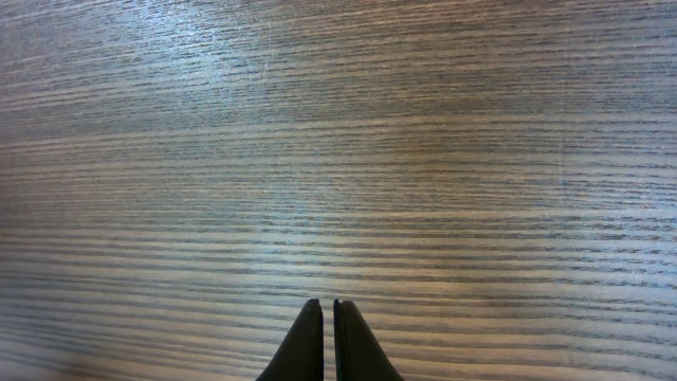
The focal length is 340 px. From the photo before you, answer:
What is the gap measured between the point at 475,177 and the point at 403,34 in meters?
0.05

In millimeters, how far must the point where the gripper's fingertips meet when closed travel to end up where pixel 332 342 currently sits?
78

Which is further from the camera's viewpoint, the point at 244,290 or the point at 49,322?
the point at 49,322

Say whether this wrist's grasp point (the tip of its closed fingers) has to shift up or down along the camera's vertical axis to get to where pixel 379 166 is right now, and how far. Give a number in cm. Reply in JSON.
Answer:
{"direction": "up", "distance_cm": 4.3}

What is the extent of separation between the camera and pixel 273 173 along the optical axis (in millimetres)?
134

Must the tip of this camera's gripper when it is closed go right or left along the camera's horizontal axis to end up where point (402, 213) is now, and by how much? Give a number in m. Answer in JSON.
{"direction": "right", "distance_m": 0.025}

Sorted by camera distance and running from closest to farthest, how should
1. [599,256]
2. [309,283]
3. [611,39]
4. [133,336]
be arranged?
[611,39], [599,256], [309,283], [133,336]

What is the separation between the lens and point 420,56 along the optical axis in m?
0.11

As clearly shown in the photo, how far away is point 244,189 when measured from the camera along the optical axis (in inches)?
5.53

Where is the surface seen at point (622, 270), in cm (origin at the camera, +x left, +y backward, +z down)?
(-10.0, -11.8, 2.8)

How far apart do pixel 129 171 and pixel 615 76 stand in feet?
0.59

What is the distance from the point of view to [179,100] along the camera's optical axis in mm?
131

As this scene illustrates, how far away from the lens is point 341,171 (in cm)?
12.7

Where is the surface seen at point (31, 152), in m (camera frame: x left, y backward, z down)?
(0.143, -0.159, -0.017)

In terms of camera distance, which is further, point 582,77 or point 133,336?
point 133,336

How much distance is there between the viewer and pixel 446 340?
0.485 ft

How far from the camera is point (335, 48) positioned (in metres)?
0.11

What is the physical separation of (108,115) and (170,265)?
74mm

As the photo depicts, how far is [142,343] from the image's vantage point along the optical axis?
200 mm

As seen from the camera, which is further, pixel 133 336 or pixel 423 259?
pixel 133 336

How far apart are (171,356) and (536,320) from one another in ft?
0.63

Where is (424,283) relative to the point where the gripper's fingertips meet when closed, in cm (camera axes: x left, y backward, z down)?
(-3.6, -4.4, 0.3)

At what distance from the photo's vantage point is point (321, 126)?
0.12 m

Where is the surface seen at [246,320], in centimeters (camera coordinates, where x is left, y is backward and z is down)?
(4.4, -17.1, 6.5)

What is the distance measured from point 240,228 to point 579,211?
0.13 metres

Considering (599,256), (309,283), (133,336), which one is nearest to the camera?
(599,256)

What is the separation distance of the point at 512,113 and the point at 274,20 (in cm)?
8.1
